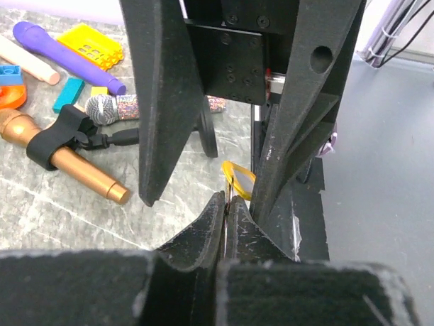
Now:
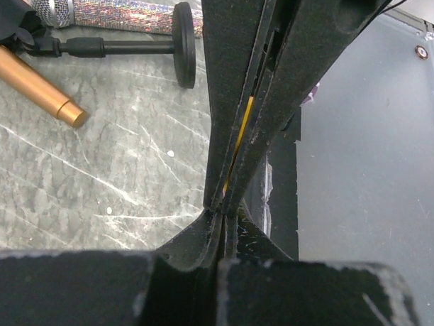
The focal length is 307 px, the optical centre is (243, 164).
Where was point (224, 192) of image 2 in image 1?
moved
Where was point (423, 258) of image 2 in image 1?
out of view
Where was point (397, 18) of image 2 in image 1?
[410, 59]
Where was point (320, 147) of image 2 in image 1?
[345, 194]
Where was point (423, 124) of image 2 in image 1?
out of view
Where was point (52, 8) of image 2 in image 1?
[101, 111]
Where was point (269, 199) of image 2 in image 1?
[299, 250]
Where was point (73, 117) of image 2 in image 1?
[119, 195]
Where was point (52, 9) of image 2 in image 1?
[101, 112]
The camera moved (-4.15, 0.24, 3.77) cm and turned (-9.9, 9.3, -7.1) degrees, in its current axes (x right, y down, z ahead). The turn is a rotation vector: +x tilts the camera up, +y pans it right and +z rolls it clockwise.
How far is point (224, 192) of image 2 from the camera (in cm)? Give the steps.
Same point in image 1: it moved, so can't triangulate
Depth: about 10.8 cm
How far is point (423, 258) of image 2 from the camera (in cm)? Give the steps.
Same point in image 1: out of view, so can't triangulate
Depth: about 51.4 cm
